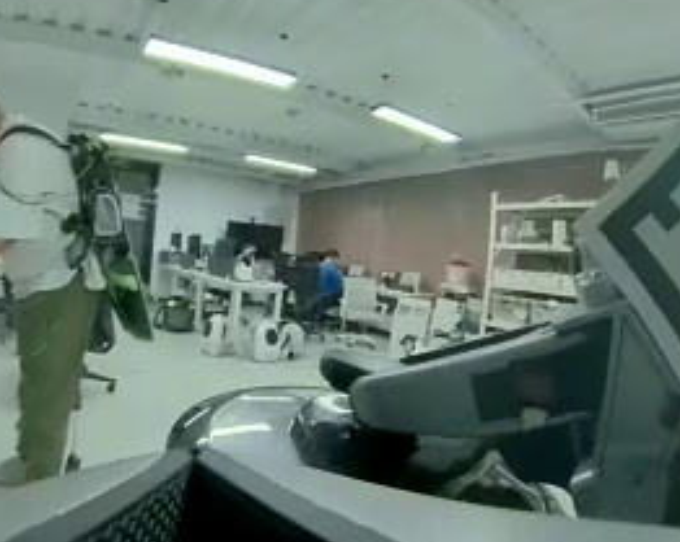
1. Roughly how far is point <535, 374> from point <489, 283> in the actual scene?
15.6 ft
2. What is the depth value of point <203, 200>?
16.0 ft
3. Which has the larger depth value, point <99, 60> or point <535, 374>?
point <99, 60>
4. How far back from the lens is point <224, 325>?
12.8 ft
